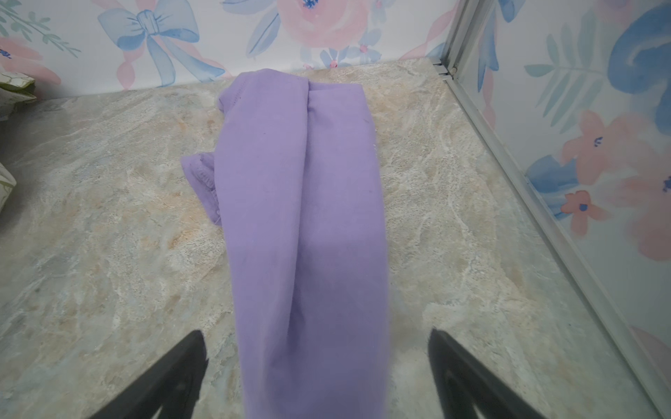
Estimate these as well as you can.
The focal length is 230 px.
The lilac cloth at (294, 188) sits 5.6 inches from the gripper's fingertips.
